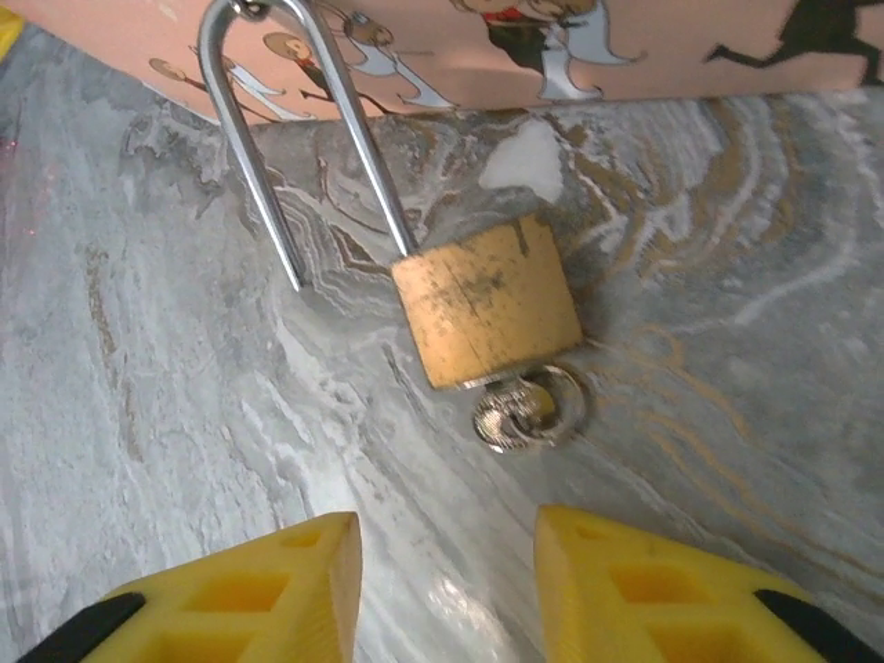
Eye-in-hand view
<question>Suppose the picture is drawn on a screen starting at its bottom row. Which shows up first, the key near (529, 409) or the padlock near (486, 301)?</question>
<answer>the key</answer>
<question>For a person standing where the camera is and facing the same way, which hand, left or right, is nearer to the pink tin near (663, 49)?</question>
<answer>right</answer>
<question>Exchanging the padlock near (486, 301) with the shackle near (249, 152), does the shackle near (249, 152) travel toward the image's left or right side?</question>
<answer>right</answer>
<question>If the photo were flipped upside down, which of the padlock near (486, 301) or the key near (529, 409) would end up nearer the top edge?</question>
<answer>the key</answer>
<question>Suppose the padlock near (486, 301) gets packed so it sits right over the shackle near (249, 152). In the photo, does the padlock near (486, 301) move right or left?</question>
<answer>left</answer>
